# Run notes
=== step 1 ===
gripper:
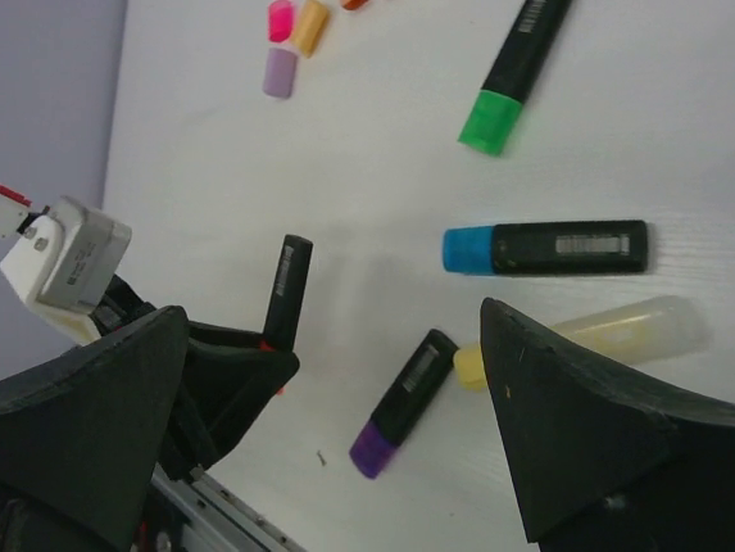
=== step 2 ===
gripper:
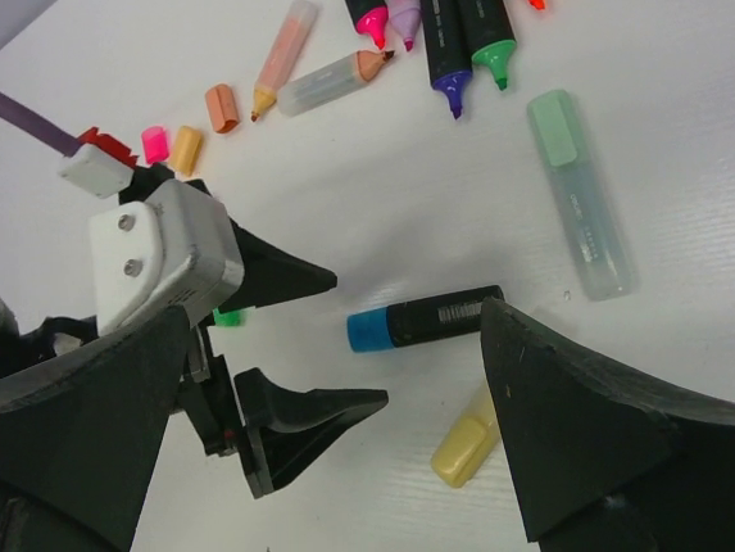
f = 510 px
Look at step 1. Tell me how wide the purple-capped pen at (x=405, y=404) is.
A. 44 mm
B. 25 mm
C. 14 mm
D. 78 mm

B

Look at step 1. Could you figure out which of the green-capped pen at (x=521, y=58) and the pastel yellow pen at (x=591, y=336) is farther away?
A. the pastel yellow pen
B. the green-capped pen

B

